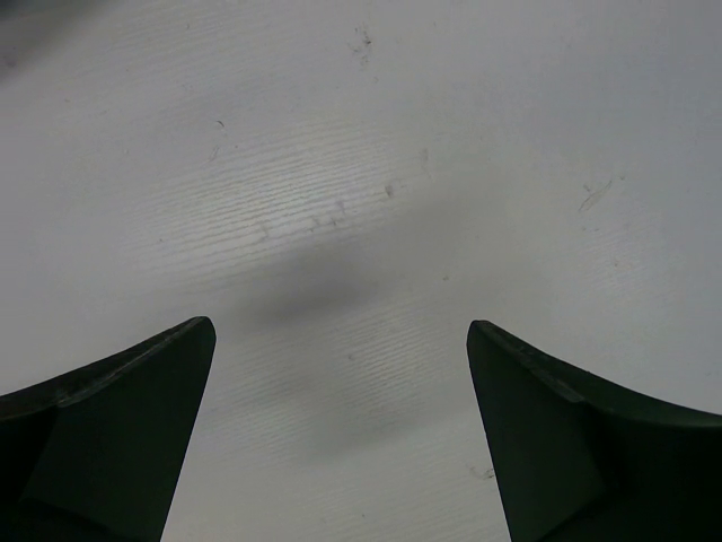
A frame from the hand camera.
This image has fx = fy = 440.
* **range to the spot at (220, 308):** 25.3 centimeters
* **range to the spot at (49, 82):** 23.2 centimeters
* **range to the spot at (246, 223):** 25.0 centimeters
* **range to the spot at (455, 455):** 27.8 centimeters
* **range to the spot at (641, 163):** 27.5 centimeters
* **range to the spot at (528, 67):** 26.1 centimeters
* **the spot at (486, 424) distance from viewpoint:** 13.0 centimeters
* **straight-line distance the spot at (641, 163) to the spot at (455, 455):** 21.9 centimeters
